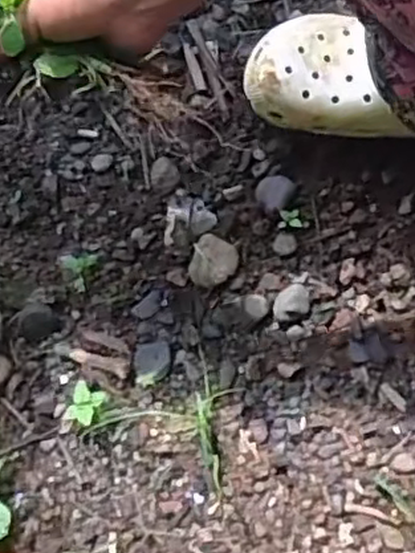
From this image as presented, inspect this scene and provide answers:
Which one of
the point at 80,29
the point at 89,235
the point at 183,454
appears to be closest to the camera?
the point at 80,29

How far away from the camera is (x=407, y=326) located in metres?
0.600

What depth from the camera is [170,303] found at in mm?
628

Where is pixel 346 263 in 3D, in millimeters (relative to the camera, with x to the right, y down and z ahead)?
(117, -12, 617)

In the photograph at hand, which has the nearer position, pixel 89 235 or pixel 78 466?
pixel 78 466

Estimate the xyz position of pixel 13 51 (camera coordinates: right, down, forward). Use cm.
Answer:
(-11.4, -13.3, 42.8)

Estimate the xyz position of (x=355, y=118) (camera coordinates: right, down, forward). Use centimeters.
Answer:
(12.0, -12.7, 58.0)

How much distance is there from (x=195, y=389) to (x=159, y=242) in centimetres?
12.6

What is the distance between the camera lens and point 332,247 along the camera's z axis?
2.045 feet

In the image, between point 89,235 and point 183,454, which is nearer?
point 183,454

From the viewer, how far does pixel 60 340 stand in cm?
62.4

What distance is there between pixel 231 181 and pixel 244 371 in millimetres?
162

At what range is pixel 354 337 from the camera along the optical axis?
60.4 centimetres

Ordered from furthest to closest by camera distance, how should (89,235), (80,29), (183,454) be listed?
1. (89,235)
2. (183,454)
3. (80,29)

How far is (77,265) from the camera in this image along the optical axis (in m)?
0.639

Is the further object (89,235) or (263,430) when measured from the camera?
(89,235)

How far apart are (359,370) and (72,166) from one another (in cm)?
30.6

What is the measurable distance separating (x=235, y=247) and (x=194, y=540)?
0.222m

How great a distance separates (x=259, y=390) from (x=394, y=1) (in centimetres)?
36.8

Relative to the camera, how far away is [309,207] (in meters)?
0.624

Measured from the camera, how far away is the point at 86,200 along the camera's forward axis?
2.165 ft

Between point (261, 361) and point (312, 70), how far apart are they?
237 millimetres

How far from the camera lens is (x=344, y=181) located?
0.623 metres
